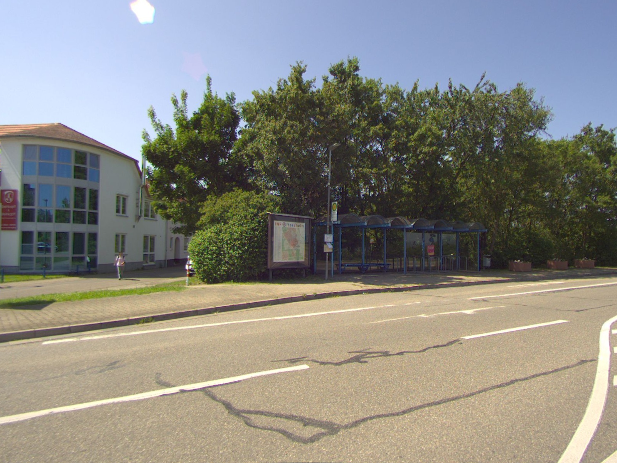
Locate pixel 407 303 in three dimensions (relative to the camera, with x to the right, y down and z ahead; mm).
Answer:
(2561, 1794, 9862)

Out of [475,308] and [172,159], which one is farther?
[172,159]

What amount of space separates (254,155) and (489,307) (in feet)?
37.7

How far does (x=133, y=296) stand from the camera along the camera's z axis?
31.9 feet

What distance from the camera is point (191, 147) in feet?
57.1

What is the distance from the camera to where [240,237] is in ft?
46.8

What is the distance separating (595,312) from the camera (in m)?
8.05

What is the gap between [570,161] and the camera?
99.2ft

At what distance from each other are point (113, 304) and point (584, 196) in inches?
1194

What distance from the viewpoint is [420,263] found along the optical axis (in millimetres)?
19991

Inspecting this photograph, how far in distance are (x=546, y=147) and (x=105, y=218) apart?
30430 millimetres

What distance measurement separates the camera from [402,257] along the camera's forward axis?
63.1 feet

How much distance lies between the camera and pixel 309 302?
401 inches

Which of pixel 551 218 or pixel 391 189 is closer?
pixel 391 189

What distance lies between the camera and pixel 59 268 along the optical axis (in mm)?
23987

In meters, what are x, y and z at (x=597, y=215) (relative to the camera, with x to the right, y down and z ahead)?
(22.03, -1.15, 28.92)

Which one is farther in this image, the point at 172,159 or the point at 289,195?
the point at 172,159

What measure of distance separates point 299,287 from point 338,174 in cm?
647

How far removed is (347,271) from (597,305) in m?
10.8

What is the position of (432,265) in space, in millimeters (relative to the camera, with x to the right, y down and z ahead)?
(7529, 1995, 22929)

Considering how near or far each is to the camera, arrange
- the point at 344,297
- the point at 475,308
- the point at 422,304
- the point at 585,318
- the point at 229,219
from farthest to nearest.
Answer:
1. the point at 229,219
2. the point at 344,297
3. the point at 422,304
4. the point at 475,308
5. the point at 585,318

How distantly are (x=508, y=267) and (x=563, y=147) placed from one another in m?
15.0

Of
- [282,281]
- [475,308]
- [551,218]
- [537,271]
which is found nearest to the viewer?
[475,308]
